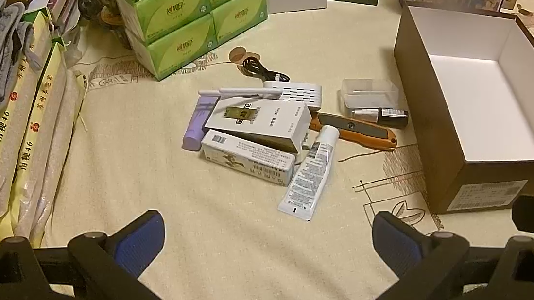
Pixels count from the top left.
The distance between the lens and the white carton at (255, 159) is 466 mm.
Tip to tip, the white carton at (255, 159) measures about 129 mm.
